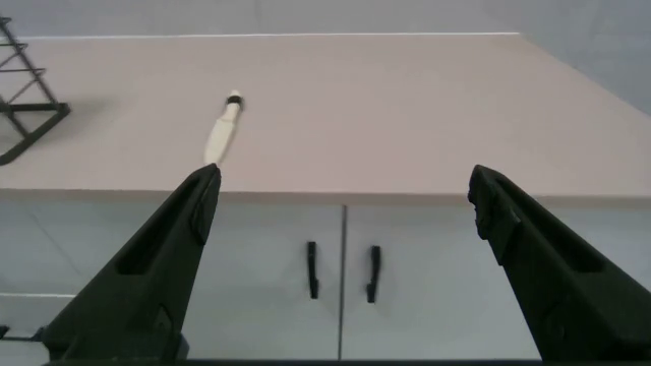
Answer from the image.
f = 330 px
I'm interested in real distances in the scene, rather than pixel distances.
* **range point <215, 327> to point <200, 200>:** 60.9 cm
* **point <412, 276> depth value:** 45.4 cm
* **camera range to point <96, 76>:** 59.2 cm
* **depth of point <453, 156>:** 38.4 cm
* **point <453, 156>–point <412, 276> distance:** 17.7 cm
* **point <215, 327>/point <144, 260> farther from lens:** point <215, 327>
